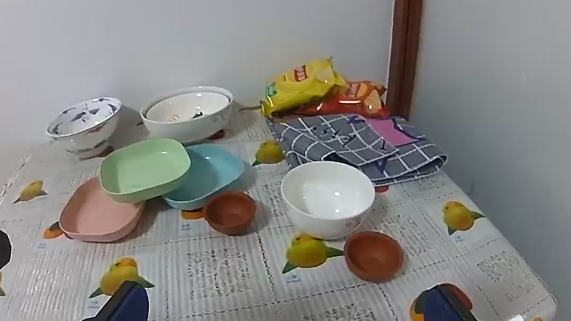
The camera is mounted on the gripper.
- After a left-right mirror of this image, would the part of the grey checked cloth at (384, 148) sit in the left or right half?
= left
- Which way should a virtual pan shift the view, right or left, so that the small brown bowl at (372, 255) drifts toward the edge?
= left
